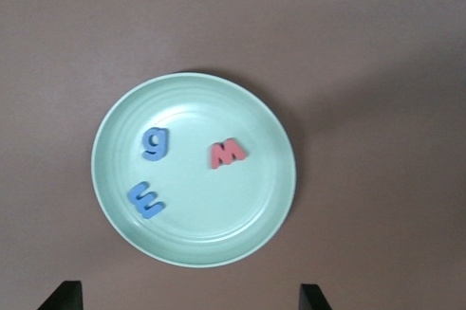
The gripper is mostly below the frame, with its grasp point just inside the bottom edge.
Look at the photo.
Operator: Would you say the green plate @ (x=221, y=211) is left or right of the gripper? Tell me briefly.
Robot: Right, no doubt.
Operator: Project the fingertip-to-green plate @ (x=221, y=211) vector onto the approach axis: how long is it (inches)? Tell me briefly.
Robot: 9 inches in the pointing direction.
